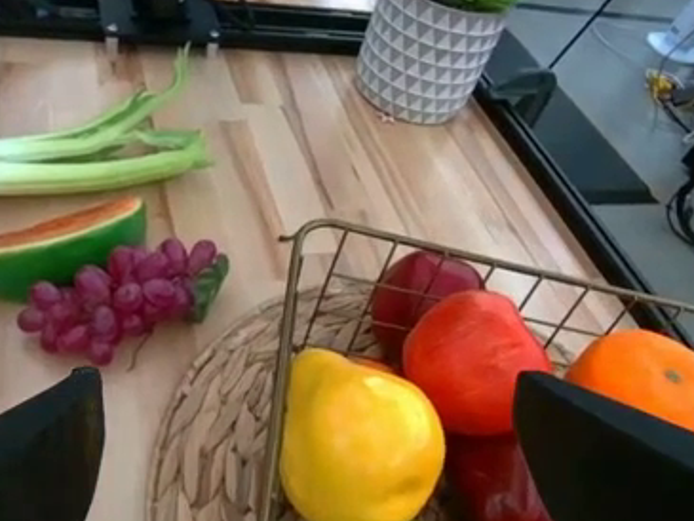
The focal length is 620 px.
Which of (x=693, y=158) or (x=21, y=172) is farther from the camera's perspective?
(x=693, y=158)

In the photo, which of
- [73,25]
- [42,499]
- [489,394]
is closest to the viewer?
[42,499]

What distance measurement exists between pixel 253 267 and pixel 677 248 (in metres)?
2.077

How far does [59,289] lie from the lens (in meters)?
0.374

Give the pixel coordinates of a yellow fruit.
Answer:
(360,440)

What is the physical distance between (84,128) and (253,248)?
17.5cm

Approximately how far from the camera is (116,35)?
60.4cm

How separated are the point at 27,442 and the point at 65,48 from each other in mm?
626

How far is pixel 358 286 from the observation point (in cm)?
49.3

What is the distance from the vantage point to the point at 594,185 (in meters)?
2.331

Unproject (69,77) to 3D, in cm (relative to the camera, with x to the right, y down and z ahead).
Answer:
(-26.6, -17.7, 56.9)

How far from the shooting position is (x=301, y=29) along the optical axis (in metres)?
0.735

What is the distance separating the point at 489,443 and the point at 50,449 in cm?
30.1

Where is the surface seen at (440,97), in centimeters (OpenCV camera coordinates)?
(9.3, -16.8, 66.7)

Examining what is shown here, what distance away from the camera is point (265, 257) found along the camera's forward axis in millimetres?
490

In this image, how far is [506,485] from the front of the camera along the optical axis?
0.334m

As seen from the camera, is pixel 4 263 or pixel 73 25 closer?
pixel 4 263

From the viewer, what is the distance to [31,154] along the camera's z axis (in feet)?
1.469
